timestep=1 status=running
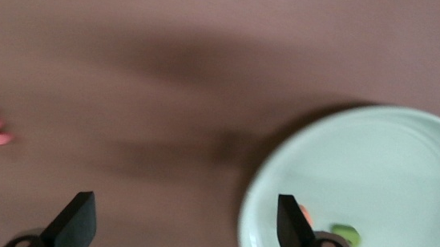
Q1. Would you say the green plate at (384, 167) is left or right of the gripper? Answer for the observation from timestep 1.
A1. Right.

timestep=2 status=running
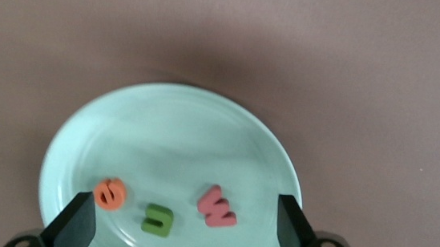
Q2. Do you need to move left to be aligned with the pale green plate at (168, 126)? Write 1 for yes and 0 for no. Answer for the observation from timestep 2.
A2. 1

